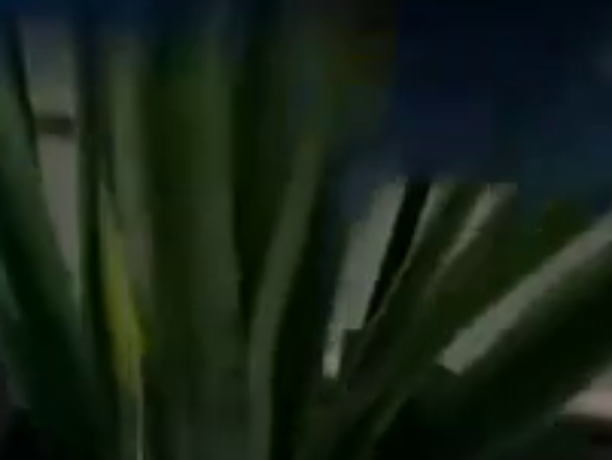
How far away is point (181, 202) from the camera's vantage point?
2.62 inches

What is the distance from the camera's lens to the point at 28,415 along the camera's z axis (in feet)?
0.265

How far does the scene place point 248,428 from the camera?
75mm

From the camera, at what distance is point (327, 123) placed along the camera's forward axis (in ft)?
0.212

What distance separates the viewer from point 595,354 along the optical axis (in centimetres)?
7.6

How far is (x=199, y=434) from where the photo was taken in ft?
0.248

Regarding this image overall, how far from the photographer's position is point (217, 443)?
0.076 meters

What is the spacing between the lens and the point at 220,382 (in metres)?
0.073

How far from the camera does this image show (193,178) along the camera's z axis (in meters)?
0.066
